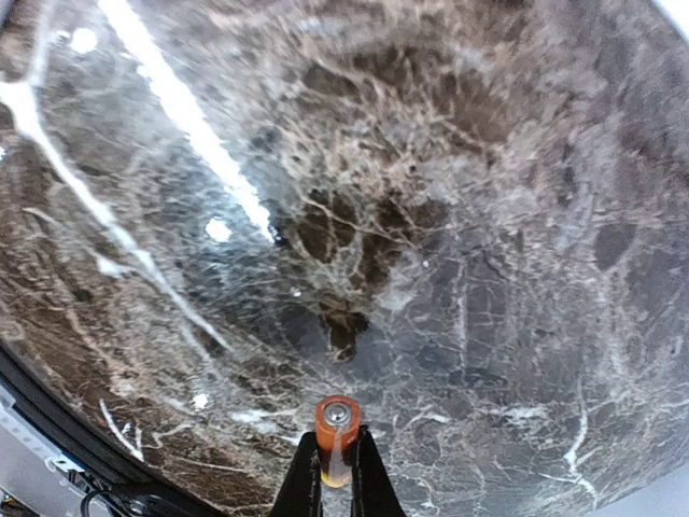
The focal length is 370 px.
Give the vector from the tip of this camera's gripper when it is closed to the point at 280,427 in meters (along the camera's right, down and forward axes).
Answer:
(-0.022, 0.015, 0.043)

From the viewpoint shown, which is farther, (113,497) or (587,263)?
(113,497)

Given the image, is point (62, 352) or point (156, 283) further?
point (62, 352)

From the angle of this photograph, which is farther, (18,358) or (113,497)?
(113,497)

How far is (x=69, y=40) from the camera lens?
0.07 meters

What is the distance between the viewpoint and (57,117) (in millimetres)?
77

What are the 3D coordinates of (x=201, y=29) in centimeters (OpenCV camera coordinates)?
(-2.9, -5.1, 6.7)

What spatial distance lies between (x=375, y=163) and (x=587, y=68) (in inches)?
2.28

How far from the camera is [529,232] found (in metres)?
0.09

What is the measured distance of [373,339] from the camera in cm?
10.9

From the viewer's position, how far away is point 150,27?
0.217ft

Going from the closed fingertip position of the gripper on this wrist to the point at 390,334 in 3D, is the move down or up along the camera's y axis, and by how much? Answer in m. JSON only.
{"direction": "up", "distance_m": 0.030}

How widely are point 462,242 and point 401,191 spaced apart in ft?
0.07

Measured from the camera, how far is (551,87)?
6.9 centimetres

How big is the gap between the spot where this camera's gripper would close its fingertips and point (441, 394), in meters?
0.05

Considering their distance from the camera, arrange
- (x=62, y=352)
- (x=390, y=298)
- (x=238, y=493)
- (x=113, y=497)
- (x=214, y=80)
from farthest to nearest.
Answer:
(x=113, y=497) → (x=238, y=493) → (x=62, y=352) → (x=390, y=298) → (x=214, y=80)

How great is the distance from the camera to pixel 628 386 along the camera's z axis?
12.1cm

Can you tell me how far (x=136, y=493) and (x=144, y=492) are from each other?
0.01 metres

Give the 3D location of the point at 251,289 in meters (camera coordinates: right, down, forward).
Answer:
(-0.023, 0.008, 0.102)

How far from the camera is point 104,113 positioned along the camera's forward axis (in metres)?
0.08

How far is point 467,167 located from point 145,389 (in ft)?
0.46

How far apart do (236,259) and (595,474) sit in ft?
0.81

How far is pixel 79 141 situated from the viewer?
0.08 metres

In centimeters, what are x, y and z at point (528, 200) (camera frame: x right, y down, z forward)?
(4.9, -1.5, 8.3)

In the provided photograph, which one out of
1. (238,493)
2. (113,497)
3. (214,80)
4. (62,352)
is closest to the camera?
(214,80)

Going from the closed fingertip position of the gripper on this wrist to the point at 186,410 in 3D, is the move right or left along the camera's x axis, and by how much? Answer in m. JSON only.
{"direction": "left", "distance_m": 0.062}

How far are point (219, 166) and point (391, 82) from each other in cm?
4.4
